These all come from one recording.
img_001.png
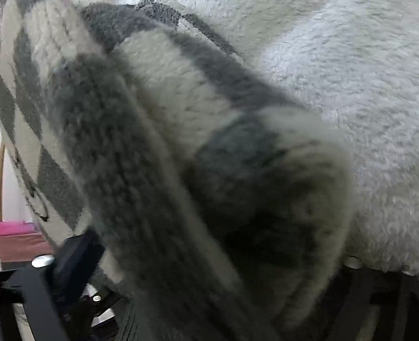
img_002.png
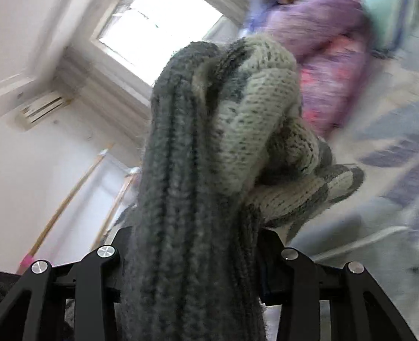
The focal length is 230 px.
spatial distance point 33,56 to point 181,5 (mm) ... 2074
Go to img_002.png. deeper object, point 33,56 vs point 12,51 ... point 33,56
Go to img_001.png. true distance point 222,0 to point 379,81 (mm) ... 138
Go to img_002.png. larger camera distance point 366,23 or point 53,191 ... point 53,191
